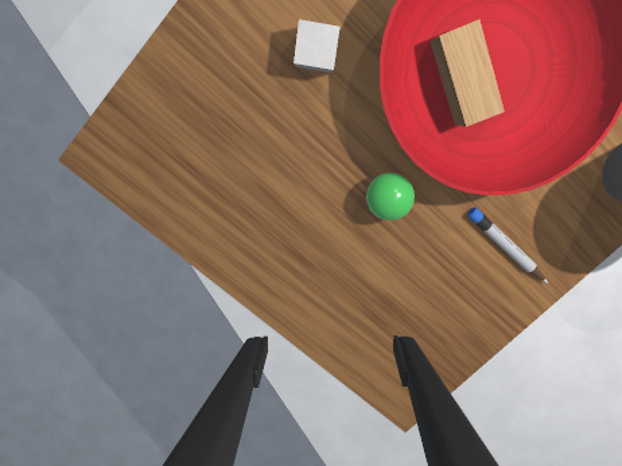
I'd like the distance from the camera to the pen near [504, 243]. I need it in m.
0.361m.
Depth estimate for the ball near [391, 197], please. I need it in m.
0.325m.
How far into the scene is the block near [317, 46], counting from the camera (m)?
0.304m.
